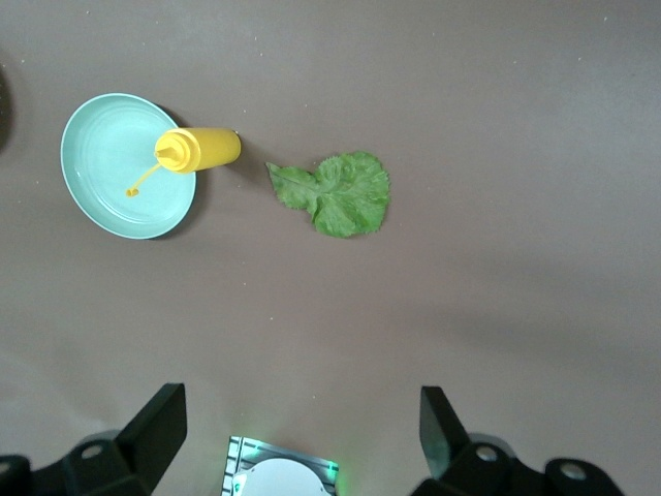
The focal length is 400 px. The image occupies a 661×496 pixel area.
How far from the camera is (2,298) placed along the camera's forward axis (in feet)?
2.195

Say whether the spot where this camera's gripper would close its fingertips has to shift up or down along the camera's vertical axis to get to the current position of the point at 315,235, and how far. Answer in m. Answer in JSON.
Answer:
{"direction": "up", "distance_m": 0.081}

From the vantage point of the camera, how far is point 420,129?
1.662 feet

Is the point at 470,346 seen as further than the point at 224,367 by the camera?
No

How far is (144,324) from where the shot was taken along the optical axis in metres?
0.648

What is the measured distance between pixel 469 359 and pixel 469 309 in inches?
3.19

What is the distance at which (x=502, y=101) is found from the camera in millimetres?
485

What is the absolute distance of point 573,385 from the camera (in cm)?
58.2

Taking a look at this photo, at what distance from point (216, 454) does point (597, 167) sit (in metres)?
0.746

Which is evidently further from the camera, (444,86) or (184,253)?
(184,253)

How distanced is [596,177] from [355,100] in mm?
317

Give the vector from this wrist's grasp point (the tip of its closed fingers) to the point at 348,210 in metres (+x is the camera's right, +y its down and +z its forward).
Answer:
(0.032, -0.113, 0.377)

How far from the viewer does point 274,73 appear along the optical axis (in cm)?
50.9

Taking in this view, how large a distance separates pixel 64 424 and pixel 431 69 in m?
0.860

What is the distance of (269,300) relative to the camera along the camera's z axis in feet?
1.987

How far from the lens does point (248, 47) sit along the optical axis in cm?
50.3

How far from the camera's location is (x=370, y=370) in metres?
0.619

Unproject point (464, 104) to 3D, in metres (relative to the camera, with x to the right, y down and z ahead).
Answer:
(0.162, -0.179, 0.491)

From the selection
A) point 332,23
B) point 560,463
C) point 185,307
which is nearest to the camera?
point 560,463

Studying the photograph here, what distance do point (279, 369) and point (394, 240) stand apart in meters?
0.280

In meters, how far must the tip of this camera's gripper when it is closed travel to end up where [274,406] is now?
0.546

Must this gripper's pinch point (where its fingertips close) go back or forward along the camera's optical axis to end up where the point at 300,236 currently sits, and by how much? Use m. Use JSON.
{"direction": "forward", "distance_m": 0.406}

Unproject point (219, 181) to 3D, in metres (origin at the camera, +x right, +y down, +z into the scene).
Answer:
(-0.160, -0.096, 0.561)

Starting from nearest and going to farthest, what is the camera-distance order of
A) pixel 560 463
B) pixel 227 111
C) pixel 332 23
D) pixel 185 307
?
pixel 560 463 < pixel 332 23 < pixel 227 111 < pixel 185 307

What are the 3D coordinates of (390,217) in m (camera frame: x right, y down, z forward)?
(0.078, -0.044, 0.545)

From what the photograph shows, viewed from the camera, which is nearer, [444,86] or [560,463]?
[560,463]
